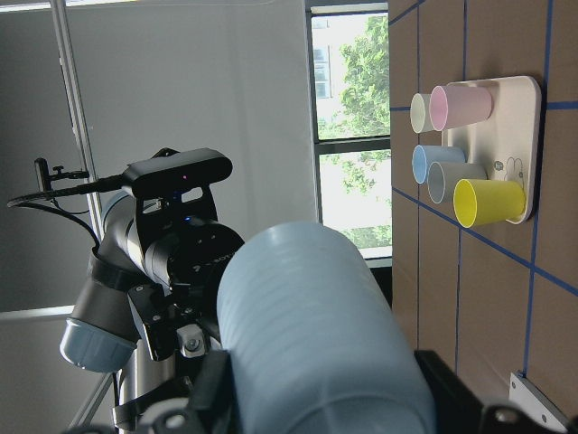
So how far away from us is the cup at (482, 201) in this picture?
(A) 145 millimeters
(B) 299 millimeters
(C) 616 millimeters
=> (C)
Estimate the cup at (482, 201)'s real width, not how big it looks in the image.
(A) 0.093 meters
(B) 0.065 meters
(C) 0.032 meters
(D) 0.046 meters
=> (B)
